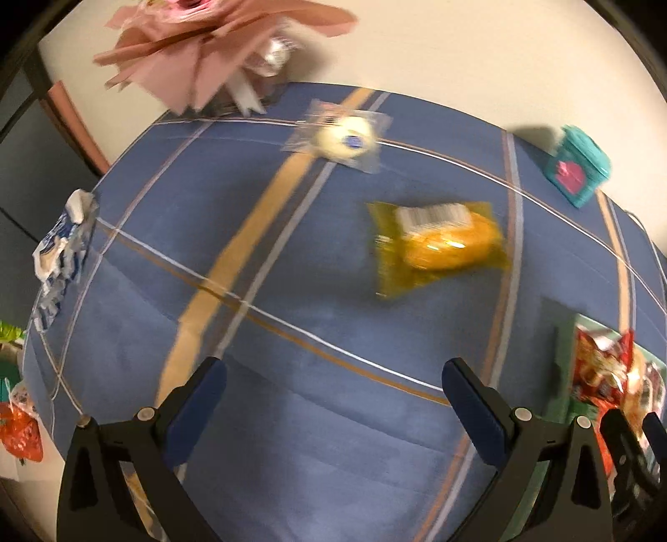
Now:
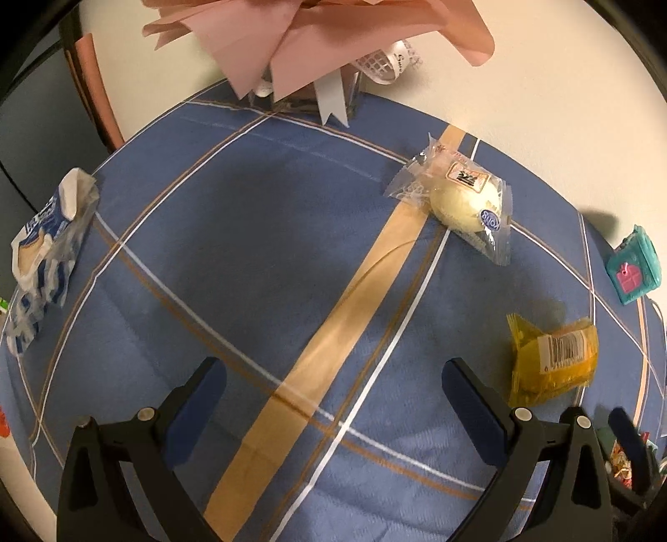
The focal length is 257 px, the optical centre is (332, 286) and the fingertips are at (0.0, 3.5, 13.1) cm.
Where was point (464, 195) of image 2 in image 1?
[330, 131]
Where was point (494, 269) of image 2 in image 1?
[372, 179]
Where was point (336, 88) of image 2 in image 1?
[245, 89]
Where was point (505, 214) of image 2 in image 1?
[375, 135]
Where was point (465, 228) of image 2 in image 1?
[340, 156]
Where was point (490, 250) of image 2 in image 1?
[362, 165]
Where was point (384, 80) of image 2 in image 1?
[271, 72]
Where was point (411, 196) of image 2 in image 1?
[299, 146]
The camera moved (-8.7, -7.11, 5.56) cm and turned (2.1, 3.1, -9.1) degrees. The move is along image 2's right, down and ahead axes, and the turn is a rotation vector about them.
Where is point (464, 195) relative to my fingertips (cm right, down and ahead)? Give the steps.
Match in image 1: (330, 131)
Lens distortion: too large to triangulate
Estimated depth ≈ 15.9 cm
Right of the camera ≈ 9.5 cm
Down from the camera ≈ -6.5 cm
From the fingertips = (right, down, depth) - fingertips = (9.5, -6.5, 15.9) - (0.0, 3.5, 13.1) = (9.5, -10.0, 2.8) cm
Between the fingers? no
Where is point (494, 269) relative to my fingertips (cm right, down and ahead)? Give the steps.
Match in image 1: (372, 179)
Lens distortion: too large to triangulate
Estimated depth ≈ 17.9 cm
Right of the camera ≈ 13.2 cm
Down from the camera ≈ -1.3 cm
From the fingertips = (right, down, depth) - fingertips = (13.2, -1.3, 17.9) - (0.0, 3.5, 13.1) = (13.2, -4.8, 4.8) cm
Between the fingers? no
